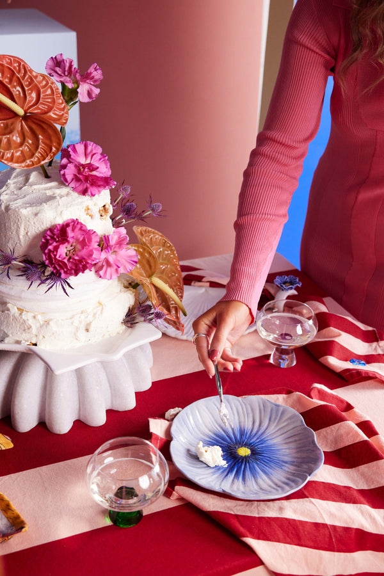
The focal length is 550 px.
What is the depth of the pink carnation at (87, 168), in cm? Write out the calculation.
Edge pixels: (59, 169), (110, 169)
Real size ≈ 8.3 cm
Size in the image = 110 - 59 = 51 px
Distance = focal length * real size / size in the image = 550 * 8.3 / 51 = 89.5 cm
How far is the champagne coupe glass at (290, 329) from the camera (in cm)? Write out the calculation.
Edge pixels: (287, 299), (287, 367)
Real size ≈ 14.0 cm
Size in the image = 367 - 299 = 68 px
Distance = focal length * real size / size in the image = 550 * 14.0 / 68 = 113.2 cm
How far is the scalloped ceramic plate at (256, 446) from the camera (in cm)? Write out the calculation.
Edge pixels: (170, 452), (323, 453)
Real size ≈ 25.0 cm
Size in the image = sqrt((323 - 170)^2 + (453 - 452)^2) = 153 px
Distance = focal length * real size / size in the image = 550 * 25.0 / 153 = 89.9 cm
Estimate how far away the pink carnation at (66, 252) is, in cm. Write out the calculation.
Edge pixels: (40, 248), (100, 248)
Real size ≈ 9.2 cm
Size in the image = 100 - 40 = 60 px
Distance = focal length * real size / size in the image = 550 * 9.2 / 60 = 84.3 cm
